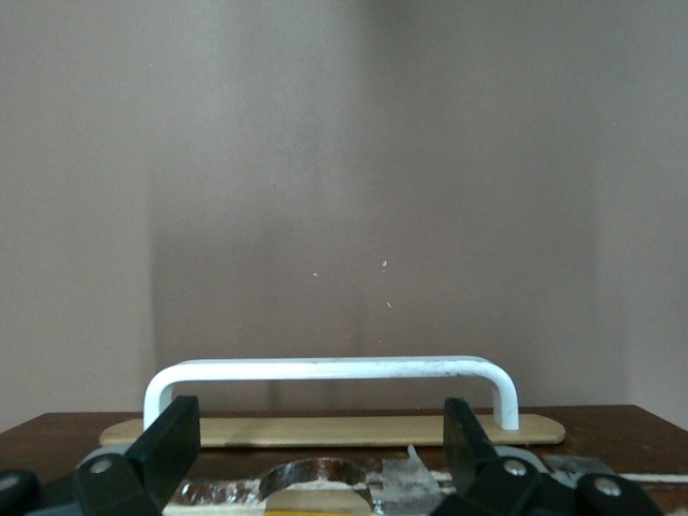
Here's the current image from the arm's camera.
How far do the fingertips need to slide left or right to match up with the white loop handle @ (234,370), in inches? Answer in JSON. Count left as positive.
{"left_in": 2.0}
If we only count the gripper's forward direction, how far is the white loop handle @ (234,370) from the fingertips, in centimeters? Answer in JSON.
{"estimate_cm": 5.7}
